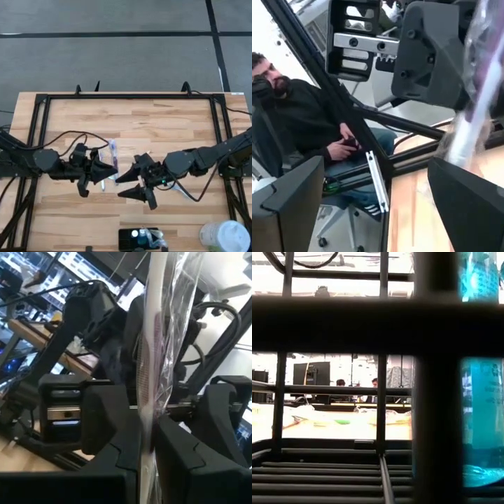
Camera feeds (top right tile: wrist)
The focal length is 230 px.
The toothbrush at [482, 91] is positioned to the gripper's right.
